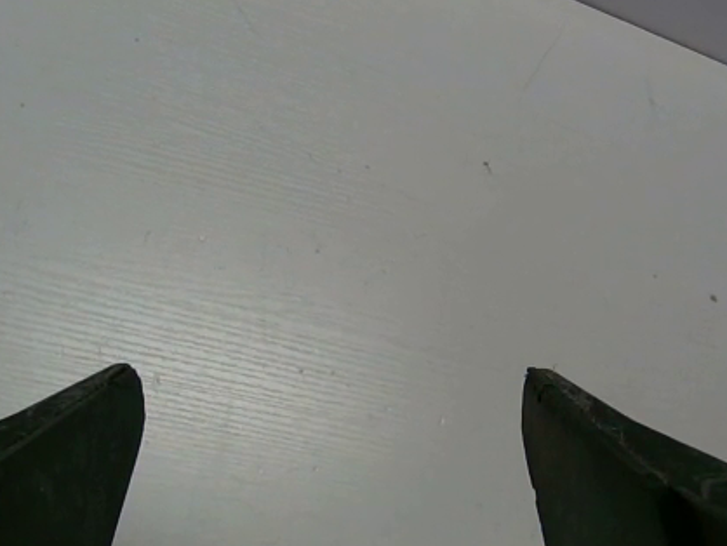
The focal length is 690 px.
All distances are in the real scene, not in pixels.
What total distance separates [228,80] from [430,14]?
0.16 meters

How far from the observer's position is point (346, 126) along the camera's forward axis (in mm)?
439

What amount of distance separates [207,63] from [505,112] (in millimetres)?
208

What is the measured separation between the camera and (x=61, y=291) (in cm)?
35.1

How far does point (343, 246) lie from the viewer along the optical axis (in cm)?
41.6

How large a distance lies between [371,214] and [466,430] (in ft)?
0.47

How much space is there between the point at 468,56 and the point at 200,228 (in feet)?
0.77

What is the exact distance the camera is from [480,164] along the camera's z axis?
1.538 ft

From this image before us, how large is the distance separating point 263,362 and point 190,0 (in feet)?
0.75

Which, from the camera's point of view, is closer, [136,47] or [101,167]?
[101,167]

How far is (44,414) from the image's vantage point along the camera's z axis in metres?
0.11

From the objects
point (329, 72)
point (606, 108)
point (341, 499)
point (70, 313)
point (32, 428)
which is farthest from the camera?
point (606, 108)

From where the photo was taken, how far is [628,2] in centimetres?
54.5

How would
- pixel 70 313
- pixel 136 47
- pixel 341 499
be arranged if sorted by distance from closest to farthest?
pixel 70 313, pixel 341 499, pixel 136 47

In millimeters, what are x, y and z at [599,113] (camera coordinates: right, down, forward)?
(177, -119, 521)

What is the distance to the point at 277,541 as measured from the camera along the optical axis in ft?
1.16

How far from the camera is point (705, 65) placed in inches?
22.85

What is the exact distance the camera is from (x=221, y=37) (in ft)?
1.39

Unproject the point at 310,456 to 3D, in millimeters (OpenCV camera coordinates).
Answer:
(-29, 102, 373)

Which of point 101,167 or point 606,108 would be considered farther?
point 606,108

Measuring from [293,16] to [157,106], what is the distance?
113mm

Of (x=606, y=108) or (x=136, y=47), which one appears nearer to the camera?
(x=136, y=47)

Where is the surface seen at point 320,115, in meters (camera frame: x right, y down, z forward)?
(-0.027, -0.099, 0.434)
